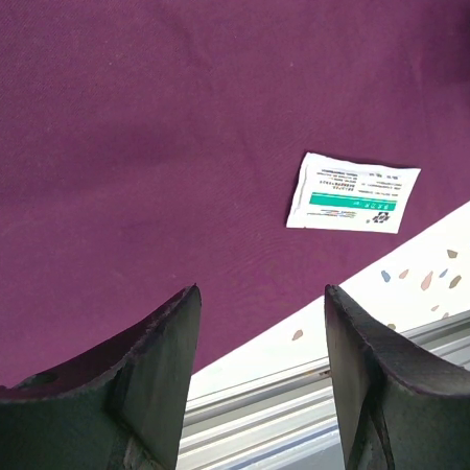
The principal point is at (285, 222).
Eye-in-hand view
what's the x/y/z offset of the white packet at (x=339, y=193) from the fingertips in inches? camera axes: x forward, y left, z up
(4.2, -1.7, 1.7)
